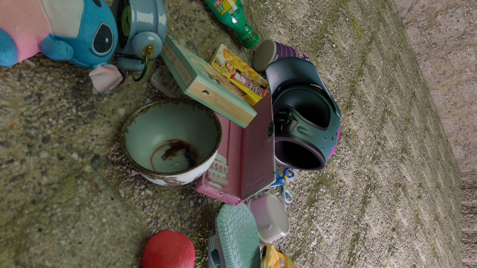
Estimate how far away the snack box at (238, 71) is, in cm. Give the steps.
Endpoints: (216, 50), (262, 97)
Actual size ≈ 15.4 cm
Size in the image = √((262 − 216)² + (97 − 50)²) = 66 px
Focal length ≈ 340 px
Distance = focal length × actual size ÷ size in the image = 340 × 15.4 ÷ 66 = 79.3 cm
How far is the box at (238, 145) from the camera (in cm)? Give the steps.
Endpoints: (269, 92), (234, 205)
Actual size ≈ 22.5 cm
Size in the image = √((269 − 234)² + (205 − 92)²) = 118 px
Distance = focal length × actual size ÷ size in the image = 340 × 22.5 ÷ 118 = 64.8 cm
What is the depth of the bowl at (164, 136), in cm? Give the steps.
Endpoints: (120, 140), (221, 140)
Actual size ≈ 17.0 cm
Size in the image = 221 − 120 = 101 px
Distance = focal length × actual size ÷ size in the image = 340 × 17.0 ÷ 101 = 57.2 cm
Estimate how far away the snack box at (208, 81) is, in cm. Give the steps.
Endpoints: (160, 52), (253, 118)
Actual size ≈ 21.1 cm
Size in the image = √((253 − 160)² + (118 − 52)²) = 114 px
Distance = focal length × actual size ÷ size in the image = 340 × 21.1 ÷ 114 = 62.9 cm
